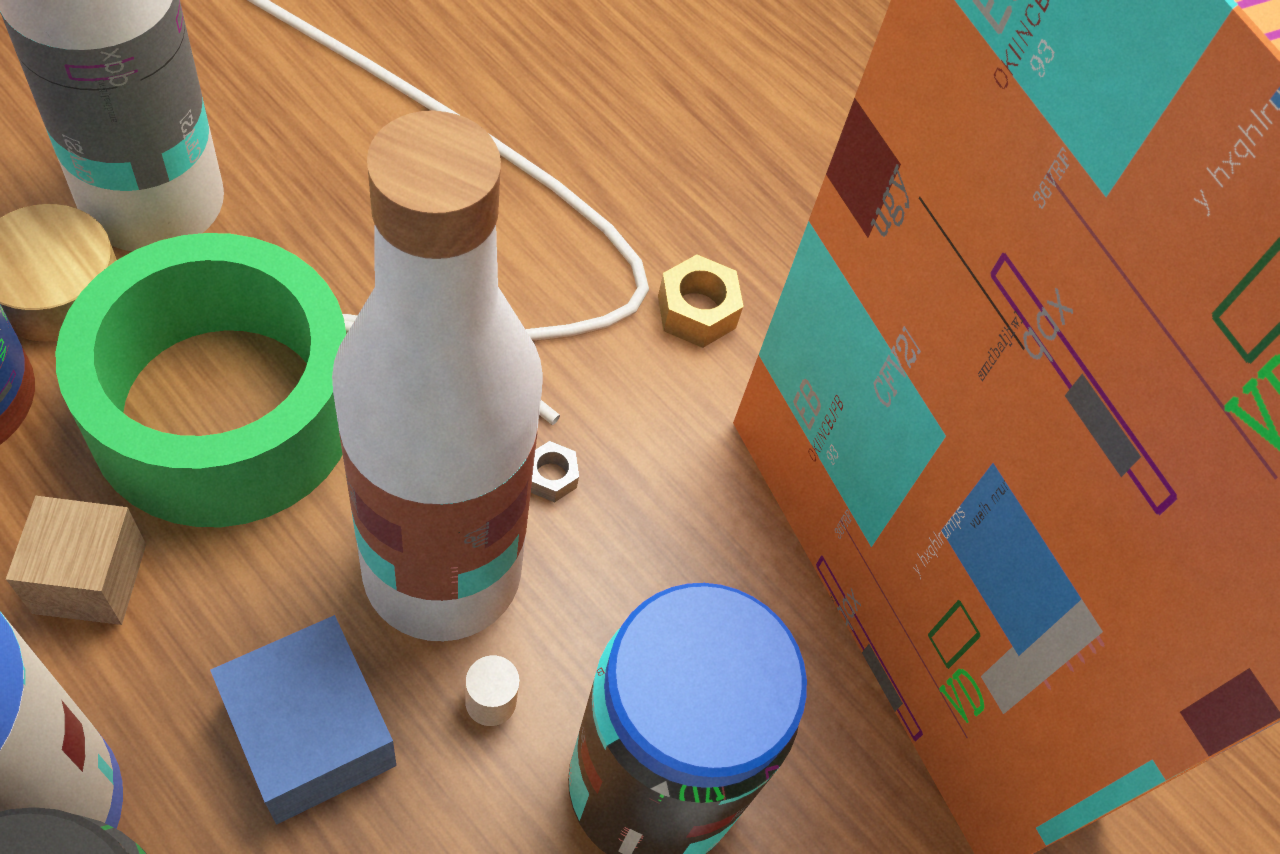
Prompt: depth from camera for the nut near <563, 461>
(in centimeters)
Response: 51.8

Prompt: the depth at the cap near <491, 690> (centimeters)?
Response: 45.1

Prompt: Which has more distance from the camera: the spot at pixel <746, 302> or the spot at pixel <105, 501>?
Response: spot at pixel <746, 302>

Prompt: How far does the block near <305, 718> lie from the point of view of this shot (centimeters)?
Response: 43.0

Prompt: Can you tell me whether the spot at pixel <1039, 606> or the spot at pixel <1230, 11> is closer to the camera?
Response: spot at pixel <1230, 11>

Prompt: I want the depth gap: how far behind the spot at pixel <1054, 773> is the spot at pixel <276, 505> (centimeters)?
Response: 9.5

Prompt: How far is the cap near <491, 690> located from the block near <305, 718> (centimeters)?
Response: 6.3

